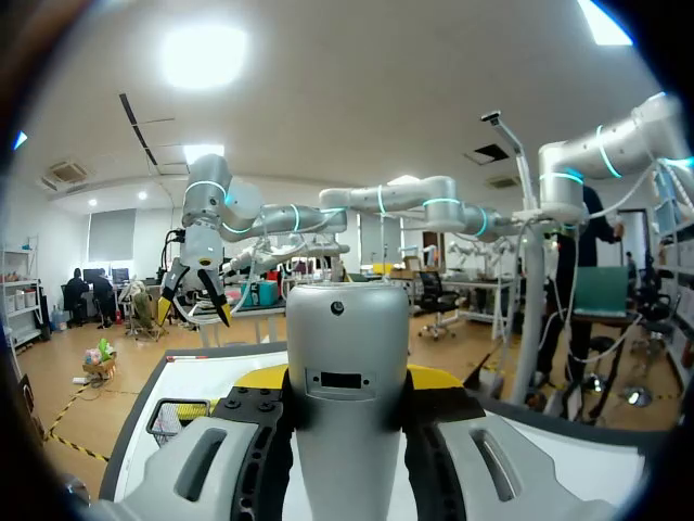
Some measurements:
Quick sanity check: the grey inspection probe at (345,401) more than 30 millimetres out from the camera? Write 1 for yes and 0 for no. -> 1
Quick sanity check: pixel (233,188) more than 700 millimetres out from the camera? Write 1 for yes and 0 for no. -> 0
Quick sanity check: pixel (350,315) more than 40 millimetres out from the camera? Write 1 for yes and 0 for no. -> 1
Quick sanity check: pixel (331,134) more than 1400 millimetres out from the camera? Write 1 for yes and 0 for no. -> 1
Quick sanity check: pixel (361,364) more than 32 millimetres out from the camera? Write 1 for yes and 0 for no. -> 1
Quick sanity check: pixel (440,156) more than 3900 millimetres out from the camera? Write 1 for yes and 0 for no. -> 0
